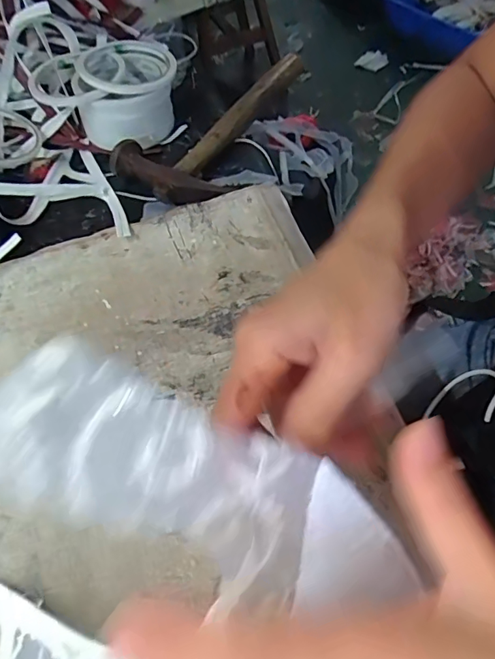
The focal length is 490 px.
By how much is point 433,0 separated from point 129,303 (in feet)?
6.744

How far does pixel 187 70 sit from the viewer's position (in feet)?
1.862

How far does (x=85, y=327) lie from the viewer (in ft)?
1.103

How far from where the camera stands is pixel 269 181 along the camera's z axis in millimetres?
431

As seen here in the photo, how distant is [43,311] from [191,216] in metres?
0.132

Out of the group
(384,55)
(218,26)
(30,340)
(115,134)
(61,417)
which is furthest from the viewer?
(384,55)

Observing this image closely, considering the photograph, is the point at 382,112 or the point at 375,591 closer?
the point at 375,591

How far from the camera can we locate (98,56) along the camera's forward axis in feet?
1.564

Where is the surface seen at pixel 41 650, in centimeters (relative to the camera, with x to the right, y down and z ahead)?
(-9.1, 14.1, 21.4)

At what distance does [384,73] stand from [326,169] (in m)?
1.437

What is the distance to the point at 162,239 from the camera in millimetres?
374

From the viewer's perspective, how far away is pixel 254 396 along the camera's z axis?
7.74 inches

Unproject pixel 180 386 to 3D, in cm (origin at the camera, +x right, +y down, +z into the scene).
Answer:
(-4.1, 3.5, 30.1)

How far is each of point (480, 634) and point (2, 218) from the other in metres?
0.436

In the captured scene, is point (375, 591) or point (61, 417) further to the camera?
point (375, 591)

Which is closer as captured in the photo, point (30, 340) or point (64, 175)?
point (30, 340)

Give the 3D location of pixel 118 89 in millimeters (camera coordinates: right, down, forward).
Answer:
(-118, -220, 444)

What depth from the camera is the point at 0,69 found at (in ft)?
1.610

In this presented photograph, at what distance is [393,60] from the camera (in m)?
1.736

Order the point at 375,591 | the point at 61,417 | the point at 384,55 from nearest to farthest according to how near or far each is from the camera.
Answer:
the point at 61,417, the point at 375,591, the point at 384,55

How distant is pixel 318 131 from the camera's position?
1.922 feet

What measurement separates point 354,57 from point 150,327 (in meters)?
1.843

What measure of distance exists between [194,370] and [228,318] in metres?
0.042
